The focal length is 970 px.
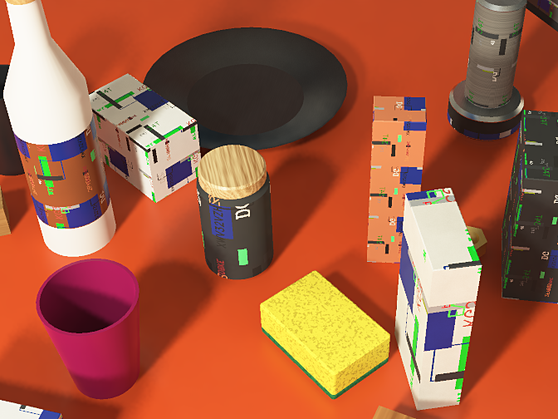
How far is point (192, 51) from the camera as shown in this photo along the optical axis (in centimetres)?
123.2

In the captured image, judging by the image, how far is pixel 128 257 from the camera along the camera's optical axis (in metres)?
1.001

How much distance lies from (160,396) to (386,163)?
0.963 feet

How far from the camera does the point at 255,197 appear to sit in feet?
2.959

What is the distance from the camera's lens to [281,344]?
90.1 cm

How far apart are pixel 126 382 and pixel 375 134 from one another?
31.4cm

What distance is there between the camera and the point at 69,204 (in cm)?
95.3

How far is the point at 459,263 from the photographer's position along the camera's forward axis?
2.405 feet

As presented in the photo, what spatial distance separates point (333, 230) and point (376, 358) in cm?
18.6

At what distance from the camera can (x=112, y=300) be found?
878mm

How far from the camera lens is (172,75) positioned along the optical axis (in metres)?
1.203

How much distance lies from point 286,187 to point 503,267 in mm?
255

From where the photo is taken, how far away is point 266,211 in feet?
3.043

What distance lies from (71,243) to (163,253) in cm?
9.3

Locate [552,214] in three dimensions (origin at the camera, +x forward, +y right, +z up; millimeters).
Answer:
(859, 242, -4)

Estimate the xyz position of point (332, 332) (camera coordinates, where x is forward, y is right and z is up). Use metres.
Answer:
(0.871, 0.048, -0.110)

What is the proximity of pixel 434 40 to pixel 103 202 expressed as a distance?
0.518 metres

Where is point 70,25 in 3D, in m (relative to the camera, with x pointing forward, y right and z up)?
(1.317, -0.281, 0.248)
